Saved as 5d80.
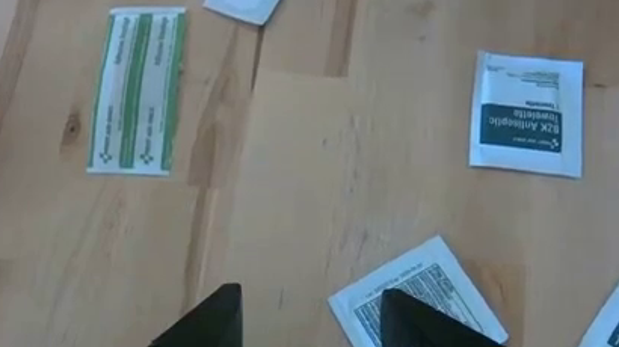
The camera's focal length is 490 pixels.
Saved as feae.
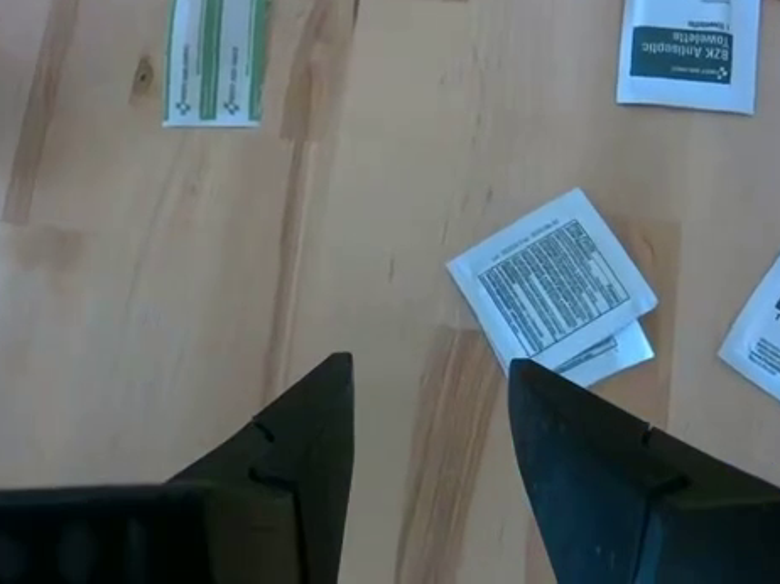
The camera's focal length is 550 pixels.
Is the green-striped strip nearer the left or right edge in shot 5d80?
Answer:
left
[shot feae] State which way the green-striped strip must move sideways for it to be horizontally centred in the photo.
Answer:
right
